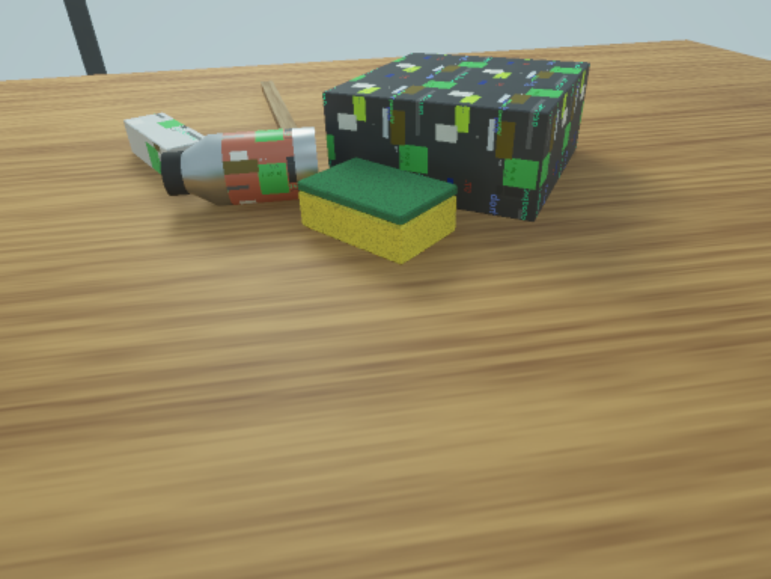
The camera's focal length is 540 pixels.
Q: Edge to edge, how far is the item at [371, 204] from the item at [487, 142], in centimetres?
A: 1.1
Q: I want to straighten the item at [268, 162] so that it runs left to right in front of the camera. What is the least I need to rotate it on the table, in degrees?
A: 8
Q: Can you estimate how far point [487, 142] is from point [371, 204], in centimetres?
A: 8.9
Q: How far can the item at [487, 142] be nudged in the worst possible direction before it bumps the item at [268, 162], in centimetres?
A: 0.8
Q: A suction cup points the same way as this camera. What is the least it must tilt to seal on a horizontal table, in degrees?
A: 57
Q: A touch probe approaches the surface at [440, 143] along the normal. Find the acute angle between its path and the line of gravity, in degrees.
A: 90
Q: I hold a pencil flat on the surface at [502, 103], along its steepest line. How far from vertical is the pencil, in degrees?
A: 88
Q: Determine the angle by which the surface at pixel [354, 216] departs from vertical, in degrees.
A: 3
